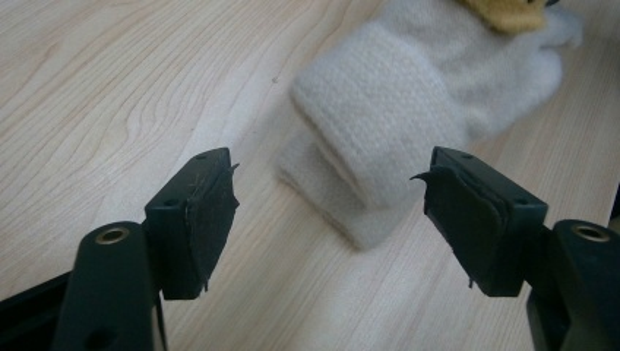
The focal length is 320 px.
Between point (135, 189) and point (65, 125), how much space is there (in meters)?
0.06

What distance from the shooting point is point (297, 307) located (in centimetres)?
16.4

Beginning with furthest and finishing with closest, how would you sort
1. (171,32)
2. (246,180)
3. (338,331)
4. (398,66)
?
(171,32), (246,180), (338,331), (398,66)

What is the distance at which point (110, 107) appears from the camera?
0.19 metres

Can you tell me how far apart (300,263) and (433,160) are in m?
0.10

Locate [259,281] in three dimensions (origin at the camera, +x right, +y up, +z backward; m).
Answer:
(-0.026, -0.055, -0.166)

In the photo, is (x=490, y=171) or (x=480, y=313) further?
(x=480, y=313)

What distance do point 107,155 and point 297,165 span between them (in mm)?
107

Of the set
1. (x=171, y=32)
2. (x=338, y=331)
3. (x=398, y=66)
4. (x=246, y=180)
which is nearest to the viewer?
(x=398, y=66)

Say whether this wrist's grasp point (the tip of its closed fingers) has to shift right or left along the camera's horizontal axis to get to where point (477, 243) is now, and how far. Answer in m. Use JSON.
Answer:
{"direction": "right", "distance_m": 0.038}

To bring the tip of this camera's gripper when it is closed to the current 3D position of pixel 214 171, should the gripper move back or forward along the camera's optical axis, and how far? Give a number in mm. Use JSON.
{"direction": "back", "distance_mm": 18}

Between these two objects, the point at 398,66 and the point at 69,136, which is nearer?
the point at 398,66

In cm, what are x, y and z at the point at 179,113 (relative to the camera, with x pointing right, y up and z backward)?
(-8.0, 3.8, -19.3)

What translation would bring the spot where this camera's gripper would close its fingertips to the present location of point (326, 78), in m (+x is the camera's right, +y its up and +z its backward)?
(0.003, 0.038, -0.031)

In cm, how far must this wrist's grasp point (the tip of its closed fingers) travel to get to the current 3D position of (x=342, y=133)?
3.4

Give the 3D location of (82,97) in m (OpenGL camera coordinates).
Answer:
(-0.136, 0.047, -0.188)

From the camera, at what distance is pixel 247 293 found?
163 mm

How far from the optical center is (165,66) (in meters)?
0.20

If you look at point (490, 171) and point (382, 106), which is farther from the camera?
point (382, 106)

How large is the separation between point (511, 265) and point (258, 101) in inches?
6.59

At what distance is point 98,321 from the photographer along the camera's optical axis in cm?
5.0

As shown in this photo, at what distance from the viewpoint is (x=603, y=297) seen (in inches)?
2.00

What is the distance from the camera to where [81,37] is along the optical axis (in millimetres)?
202

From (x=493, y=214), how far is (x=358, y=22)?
0.686 ft

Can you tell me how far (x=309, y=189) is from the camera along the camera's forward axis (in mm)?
177

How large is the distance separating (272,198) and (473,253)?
120 millimetres

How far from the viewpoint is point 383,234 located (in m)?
0.17
